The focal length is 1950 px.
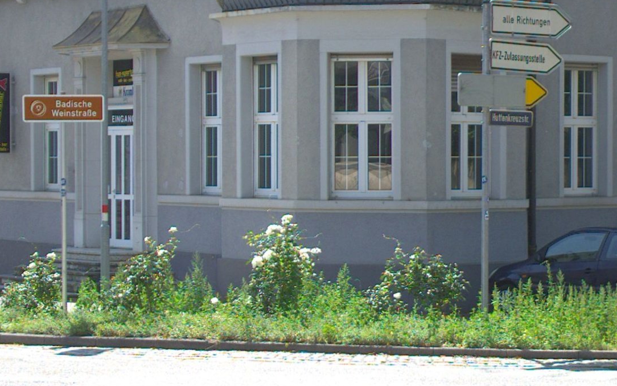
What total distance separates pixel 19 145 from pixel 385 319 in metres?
18.0

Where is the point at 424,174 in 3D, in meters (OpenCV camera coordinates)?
(1.75, -0.28, 29.41)

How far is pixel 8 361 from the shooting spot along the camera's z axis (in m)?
20.1

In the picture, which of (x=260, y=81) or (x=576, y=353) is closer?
(x=576, y=353)

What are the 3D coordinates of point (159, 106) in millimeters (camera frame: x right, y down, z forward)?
(-2601, -1496, 34247)

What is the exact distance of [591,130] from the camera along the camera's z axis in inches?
1280

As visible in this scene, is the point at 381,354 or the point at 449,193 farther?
the point at 449,193

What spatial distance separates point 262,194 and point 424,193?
9.65 feet

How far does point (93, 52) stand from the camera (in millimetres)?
35169

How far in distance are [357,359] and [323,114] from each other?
31.4ft

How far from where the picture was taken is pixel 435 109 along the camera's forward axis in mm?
29413

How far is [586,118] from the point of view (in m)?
32.5

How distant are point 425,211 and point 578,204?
366 cm

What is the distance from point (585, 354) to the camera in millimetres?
20953

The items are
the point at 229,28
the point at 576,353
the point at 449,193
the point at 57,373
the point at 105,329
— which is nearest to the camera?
the point at 57,373

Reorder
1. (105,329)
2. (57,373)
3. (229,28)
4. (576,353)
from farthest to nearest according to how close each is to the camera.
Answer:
(229,28) → (105,329) → (576,353) → (57,373)

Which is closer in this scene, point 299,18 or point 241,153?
point 299,18

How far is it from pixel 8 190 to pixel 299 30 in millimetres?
13742

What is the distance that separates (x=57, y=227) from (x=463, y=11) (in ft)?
38.0

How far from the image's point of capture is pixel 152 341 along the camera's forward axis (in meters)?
21.9

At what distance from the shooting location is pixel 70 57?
37.4 metres

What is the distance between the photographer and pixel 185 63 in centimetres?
3403

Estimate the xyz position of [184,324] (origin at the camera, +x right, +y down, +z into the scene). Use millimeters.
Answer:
(-1409, 1472, 22137)
